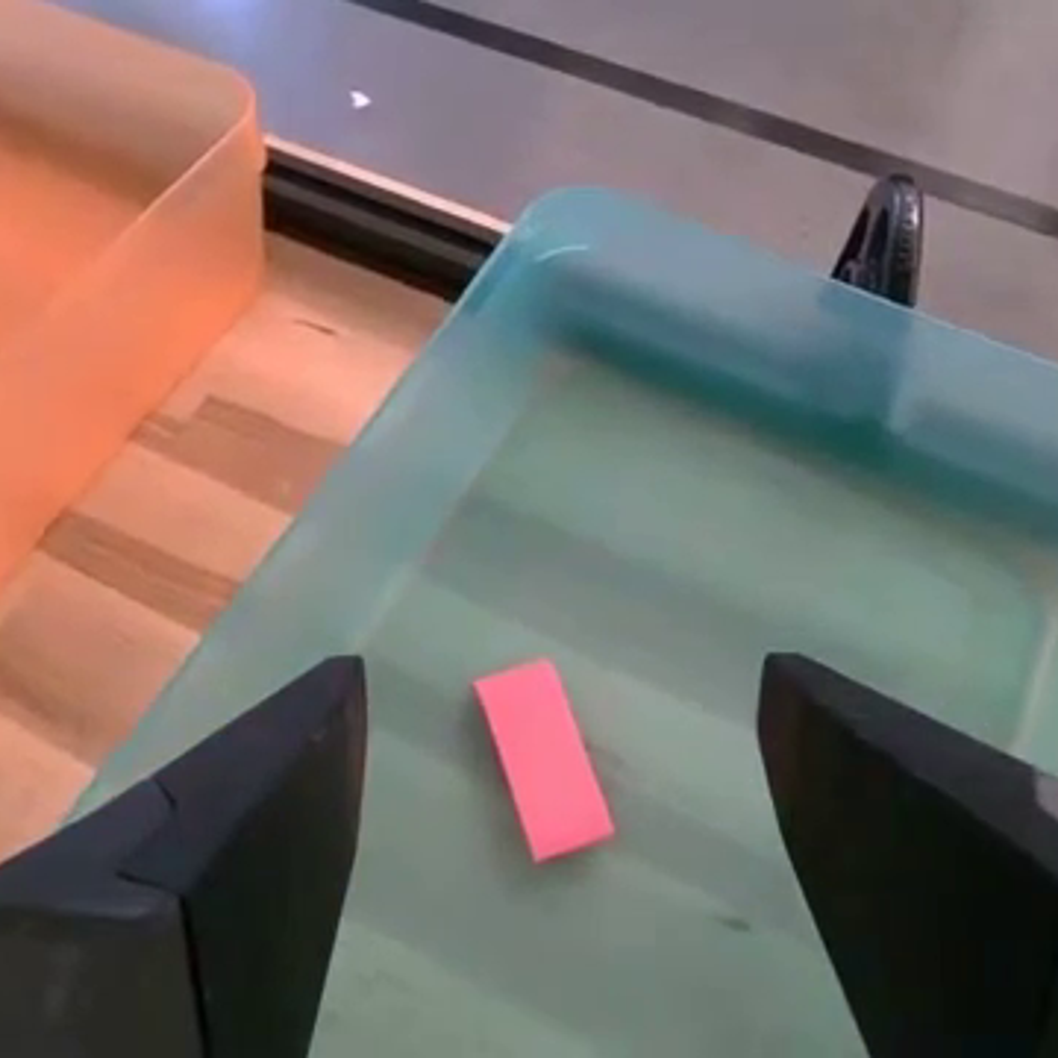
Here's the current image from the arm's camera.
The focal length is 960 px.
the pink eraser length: 4.7 cm
